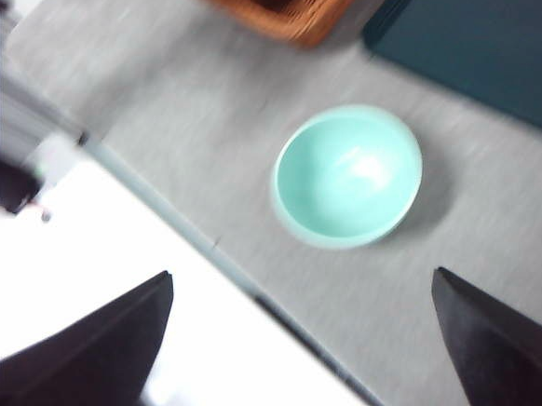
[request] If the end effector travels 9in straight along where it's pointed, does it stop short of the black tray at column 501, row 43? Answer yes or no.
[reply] Yes.
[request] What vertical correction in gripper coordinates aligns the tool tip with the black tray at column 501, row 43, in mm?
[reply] 50mm up.
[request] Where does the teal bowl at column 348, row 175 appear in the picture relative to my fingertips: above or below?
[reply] Above.
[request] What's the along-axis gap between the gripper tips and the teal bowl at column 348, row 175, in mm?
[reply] 262mm.
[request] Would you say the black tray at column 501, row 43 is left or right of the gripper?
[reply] Right.
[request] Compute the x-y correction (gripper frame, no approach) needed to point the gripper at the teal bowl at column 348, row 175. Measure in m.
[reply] 0.043m right; 0.064m down.
